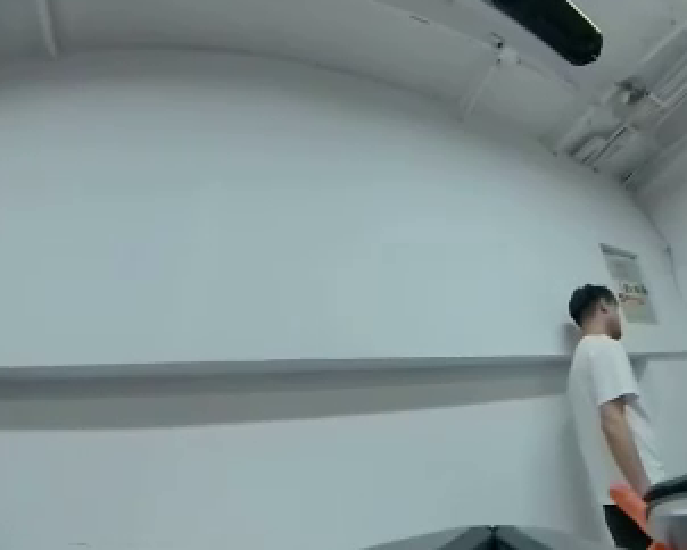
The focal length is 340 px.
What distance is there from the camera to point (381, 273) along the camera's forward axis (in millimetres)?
1260

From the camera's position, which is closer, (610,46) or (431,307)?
(431,307)

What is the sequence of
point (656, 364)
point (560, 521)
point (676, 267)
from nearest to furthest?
point (560, 521), point (656, 364), point (676, 267)

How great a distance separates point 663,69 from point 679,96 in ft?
0.83

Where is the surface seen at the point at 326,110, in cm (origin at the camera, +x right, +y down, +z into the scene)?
(-11.1, -76.8, 166.7)

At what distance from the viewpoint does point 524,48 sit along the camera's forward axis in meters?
1.60

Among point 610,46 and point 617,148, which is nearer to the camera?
point 610,46

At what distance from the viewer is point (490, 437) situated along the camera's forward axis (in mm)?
1123

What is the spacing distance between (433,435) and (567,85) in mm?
2097

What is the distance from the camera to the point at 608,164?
2.13m

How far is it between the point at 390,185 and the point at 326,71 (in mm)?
834

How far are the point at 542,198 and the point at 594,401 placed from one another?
4.149 ft

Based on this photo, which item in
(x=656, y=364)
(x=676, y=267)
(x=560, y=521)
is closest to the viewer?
(x=560, y=521)

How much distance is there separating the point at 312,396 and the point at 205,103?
1310mm

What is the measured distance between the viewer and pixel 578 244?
1.62 m

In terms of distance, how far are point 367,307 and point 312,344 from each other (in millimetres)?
224

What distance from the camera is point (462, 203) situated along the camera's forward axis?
5.063 feet

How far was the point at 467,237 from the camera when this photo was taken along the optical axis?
144.3cm

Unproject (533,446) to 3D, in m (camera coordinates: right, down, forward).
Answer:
(0.732, 0.693, 1.116)

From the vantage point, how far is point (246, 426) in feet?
3.50

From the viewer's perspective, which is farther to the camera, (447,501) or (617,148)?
(617,148)

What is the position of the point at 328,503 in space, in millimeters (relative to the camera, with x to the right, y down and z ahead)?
(-93, 697, 965)

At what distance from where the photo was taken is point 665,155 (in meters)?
1.92
